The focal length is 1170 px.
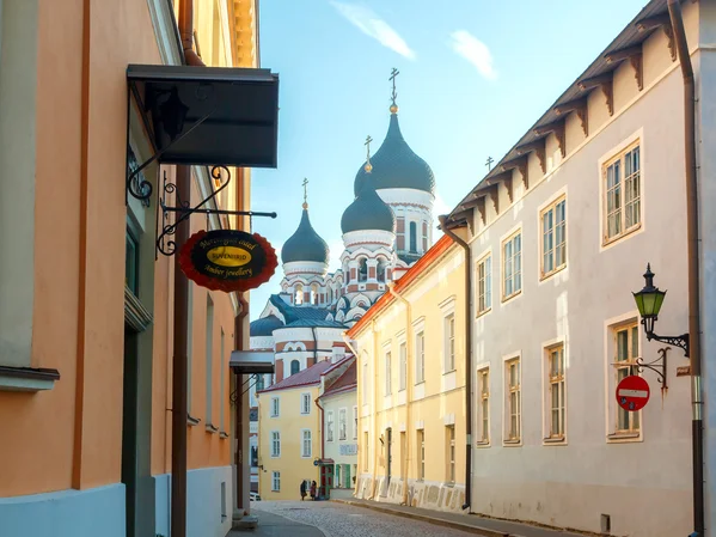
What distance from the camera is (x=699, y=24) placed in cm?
1374

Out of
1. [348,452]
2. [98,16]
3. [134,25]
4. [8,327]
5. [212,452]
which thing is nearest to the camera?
[8,327]

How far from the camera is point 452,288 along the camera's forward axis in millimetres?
27767

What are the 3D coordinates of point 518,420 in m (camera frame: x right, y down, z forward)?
(2.99, 2.84, 21.88)

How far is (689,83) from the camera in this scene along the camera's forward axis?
13.7 meters

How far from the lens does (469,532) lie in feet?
68.7

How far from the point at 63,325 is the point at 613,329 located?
1238 centimetres

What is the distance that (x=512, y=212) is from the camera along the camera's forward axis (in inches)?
885

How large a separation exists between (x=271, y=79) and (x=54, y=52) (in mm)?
2239

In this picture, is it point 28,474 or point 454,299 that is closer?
point 28,474

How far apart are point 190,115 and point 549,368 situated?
1307 centimetres

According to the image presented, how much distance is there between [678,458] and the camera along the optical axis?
45.9ft

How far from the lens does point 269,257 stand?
8.16 metres

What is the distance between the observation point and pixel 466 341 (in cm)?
2597

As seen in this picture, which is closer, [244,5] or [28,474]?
[28,474]

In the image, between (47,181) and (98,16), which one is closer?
(47,181)

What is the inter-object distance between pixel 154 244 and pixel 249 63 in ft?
45.3

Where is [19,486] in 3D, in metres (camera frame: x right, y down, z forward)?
(-1.28, 0.82, 4.42)

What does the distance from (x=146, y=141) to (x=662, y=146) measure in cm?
834

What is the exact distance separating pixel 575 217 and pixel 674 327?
14.6ft

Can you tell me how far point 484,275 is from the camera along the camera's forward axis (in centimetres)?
2513

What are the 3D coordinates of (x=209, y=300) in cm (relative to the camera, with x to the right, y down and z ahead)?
(-187, 41, 1476)

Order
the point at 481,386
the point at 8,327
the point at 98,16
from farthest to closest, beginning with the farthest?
1. the point at 481,386
2. the point at 98,16
3. the point at 8,327
